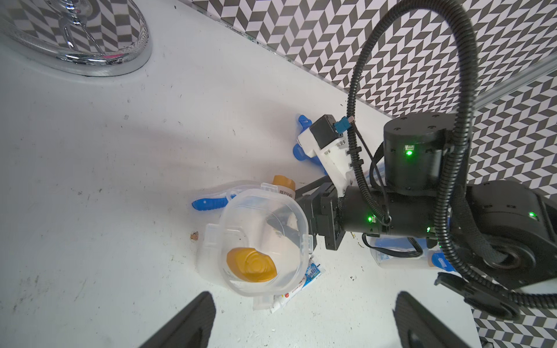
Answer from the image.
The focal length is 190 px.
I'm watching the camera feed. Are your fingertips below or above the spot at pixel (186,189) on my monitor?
below

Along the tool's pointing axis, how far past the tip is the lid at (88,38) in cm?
22.8 cm

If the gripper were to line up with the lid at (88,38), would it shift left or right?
left

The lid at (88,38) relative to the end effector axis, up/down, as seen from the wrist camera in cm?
13.2 cm up

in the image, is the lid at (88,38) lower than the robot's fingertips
no

